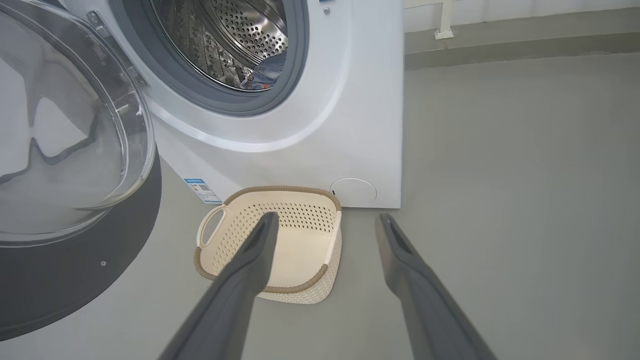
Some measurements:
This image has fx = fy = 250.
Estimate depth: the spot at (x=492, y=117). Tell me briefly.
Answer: 26.7 in or so.
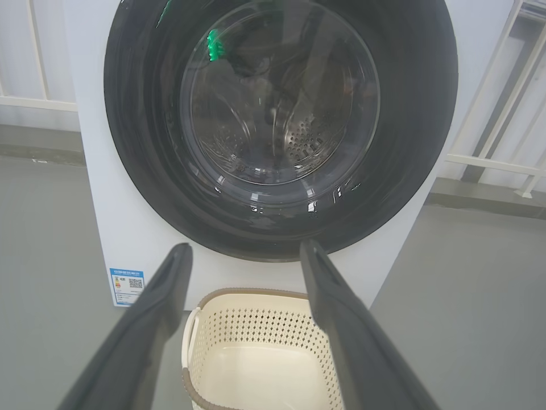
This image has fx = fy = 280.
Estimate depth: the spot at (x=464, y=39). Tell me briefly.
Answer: 14.9 in or so.
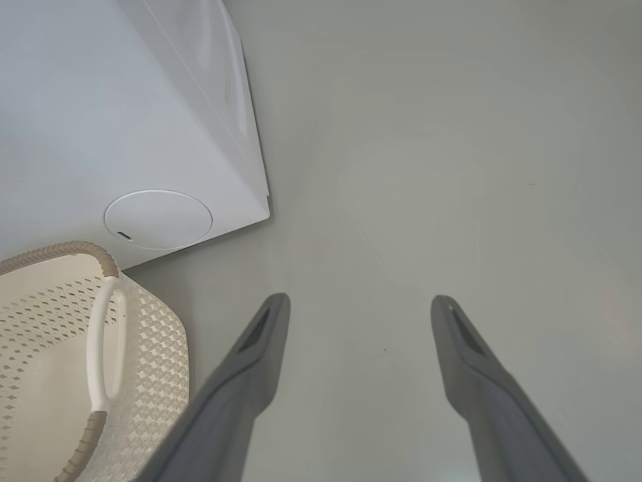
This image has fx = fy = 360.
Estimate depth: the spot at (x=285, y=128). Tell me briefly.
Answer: 20.0 in or so.
